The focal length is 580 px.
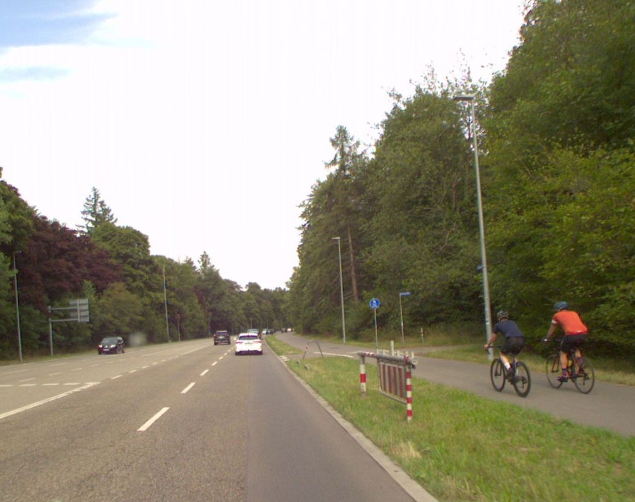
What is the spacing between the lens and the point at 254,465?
21.3 ft

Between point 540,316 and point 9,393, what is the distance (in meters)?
16.7

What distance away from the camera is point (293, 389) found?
1513 cm

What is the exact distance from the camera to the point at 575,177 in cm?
1622

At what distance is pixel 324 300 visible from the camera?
6961 cm

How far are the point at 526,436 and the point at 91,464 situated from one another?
572cm

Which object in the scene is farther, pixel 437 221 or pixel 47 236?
pixel 47 236

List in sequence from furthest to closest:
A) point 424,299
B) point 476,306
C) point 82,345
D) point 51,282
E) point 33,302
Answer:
point 82,345, point 51,282, point 33,302, point 424,299, point 476,306

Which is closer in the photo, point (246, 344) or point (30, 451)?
point (30, 451)

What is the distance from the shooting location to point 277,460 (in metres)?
6.74

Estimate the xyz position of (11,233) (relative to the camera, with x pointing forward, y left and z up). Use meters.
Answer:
(43.50, 24.28, 1.39)

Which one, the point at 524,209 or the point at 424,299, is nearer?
the point at 524,209

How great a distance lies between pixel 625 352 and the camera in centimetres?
1609

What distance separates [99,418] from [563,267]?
465 inches

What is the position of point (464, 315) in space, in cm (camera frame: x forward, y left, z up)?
(4099, -955, -448)

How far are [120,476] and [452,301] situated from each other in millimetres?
35558

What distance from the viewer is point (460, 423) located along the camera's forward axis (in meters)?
9.19

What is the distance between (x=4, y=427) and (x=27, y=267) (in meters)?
44.8

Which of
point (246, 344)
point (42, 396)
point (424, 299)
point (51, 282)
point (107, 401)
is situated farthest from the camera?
point (51, 282)

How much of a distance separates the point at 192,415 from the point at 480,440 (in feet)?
17.4

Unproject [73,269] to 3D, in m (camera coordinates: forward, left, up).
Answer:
(57.83, 25.60, -1.89)

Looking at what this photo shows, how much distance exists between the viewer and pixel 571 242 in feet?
53.6

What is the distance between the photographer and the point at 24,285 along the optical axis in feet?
157
